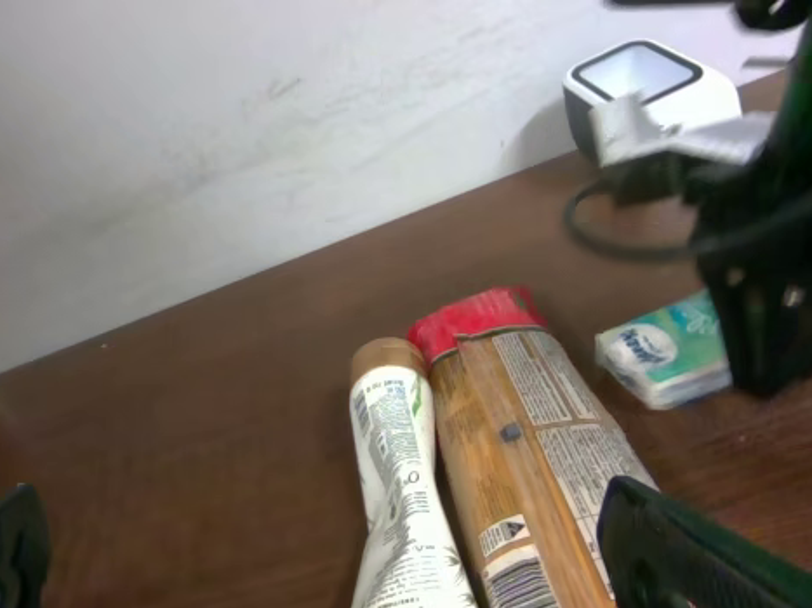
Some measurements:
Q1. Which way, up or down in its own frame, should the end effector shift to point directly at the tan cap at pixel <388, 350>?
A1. down

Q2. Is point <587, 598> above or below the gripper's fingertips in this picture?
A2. below

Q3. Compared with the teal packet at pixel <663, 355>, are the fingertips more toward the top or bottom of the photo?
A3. bottom

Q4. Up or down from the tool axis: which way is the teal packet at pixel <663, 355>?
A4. down

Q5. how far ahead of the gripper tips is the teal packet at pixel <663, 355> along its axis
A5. 16.8 centimeters

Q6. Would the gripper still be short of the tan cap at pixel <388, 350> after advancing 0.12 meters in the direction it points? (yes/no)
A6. yes

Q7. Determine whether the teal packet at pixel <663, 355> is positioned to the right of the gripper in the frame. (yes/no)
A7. yes

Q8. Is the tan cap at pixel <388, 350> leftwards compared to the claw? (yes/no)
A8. no

